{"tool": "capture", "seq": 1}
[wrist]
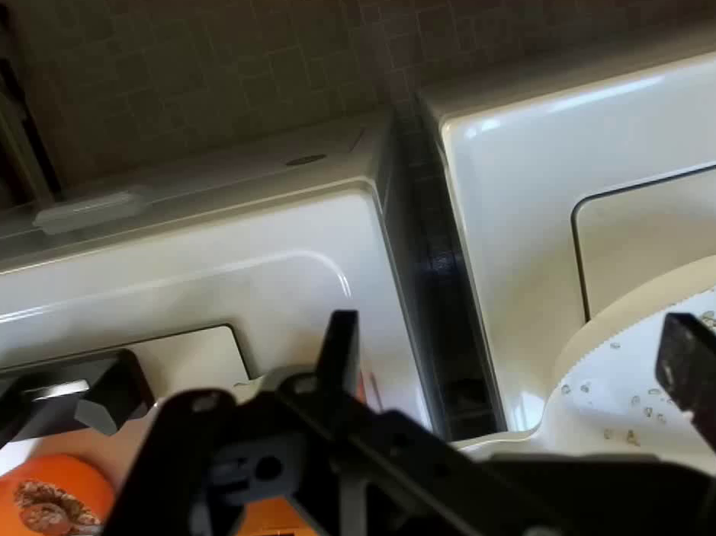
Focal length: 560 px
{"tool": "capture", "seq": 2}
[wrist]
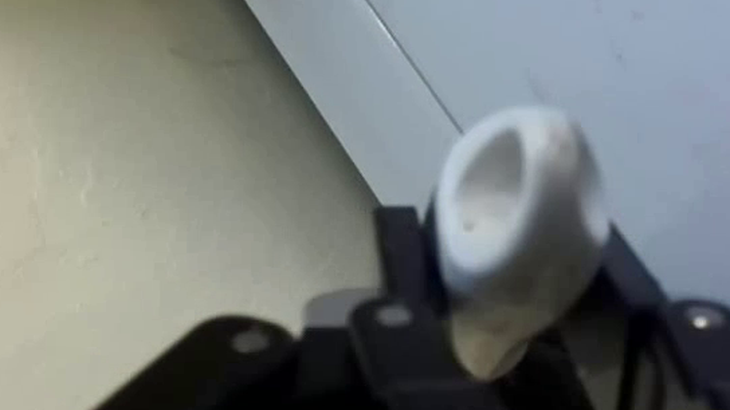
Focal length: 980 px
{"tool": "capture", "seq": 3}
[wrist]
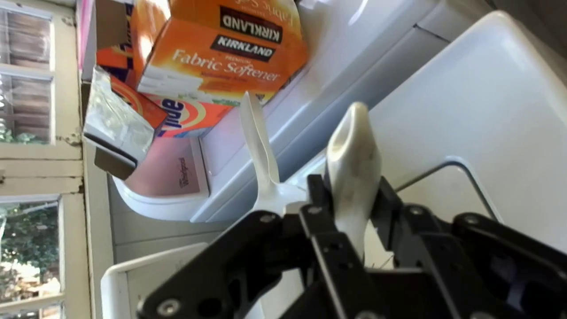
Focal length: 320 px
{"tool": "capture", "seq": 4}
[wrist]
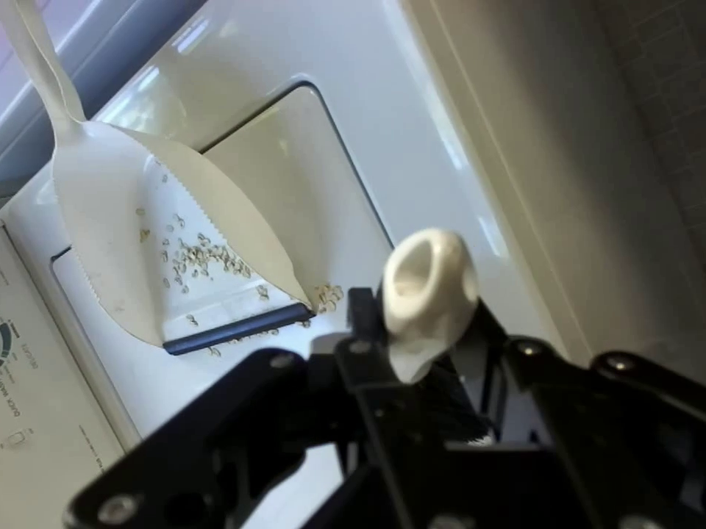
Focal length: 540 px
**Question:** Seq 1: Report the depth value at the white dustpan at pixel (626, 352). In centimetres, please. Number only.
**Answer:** 46.1

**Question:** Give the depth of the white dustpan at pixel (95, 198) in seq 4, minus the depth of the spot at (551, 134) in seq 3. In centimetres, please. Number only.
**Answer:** 24.2

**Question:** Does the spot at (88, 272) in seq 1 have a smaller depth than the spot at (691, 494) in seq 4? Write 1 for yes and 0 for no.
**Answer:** 0

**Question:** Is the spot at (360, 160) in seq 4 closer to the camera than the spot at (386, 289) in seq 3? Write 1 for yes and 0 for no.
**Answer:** 0

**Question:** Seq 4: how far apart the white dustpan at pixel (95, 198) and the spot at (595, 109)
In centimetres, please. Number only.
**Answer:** 64.5

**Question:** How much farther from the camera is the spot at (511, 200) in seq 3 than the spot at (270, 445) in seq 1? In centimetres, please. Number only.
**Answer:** 13.1

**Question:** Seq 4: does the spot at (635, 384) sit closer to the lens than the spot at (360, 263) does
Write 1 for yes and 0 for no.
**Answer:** 1

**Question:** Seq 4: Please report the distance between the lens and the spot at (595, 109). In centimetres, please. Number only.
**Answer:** 75.8

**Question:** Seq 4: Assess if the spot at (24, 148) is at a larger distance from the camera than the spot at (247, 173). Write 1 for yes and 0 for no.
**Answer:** 1

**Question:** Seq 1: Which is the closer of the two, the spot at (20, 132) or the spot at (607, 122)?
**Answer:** spot at (607, 122)

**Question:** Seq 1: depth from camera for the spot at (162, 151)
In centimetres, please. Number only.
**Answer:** 143.6

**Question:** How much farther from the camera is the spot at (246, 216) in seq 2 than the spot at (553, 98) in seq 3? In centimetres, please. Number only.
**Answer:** 29.0

